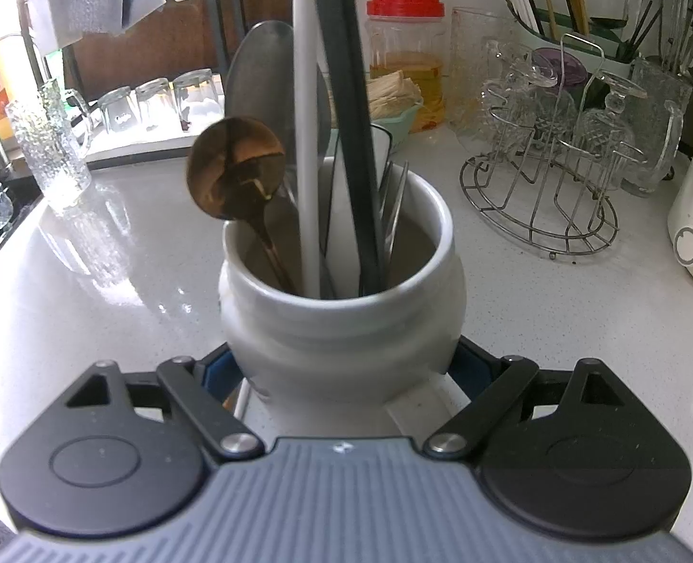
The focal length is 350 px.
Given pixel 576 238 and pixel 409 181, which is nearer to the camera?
pixel 409 181

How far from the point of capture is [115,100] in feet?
1.231

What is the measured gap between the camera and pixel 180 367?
0.270 ft

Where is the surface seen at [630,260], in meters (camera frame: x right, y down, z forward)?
(0.265, -0.014, 0.250)

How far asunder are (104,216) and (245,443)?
377mm

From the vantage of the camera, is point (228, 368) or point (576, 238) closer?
point (228, 368)

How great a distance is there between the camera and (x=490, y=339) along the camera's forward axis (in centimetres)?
21.4

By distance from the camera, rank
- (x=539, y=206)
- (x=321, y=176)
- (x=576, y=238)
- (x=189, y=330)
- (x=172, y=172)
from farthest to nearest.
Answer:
(x=172, y=172) → (x=539, y=206) → (x=576, y=238) → (x=189, y=330) → (x=321, y=176)

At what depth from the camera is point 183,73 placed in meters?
0.378

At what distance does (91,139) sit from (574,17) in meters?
0.677

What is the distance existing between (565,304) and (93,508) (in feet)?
0.910

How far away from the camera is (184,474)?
48 mm

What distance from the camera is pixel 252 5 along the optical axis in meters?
0.320

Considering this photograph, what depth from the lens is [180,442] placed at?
0.181ft

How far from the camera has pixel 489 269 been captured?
0.252 m

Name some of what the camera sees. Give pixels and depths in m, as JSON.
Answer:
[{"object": "white crock", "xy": [339, 323], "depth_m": 0.073}]

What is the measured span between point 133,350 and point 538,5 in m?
0.592

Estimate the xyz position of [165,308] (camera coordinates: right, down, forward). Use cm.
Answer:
(-13.5, 2.2, 23.9)
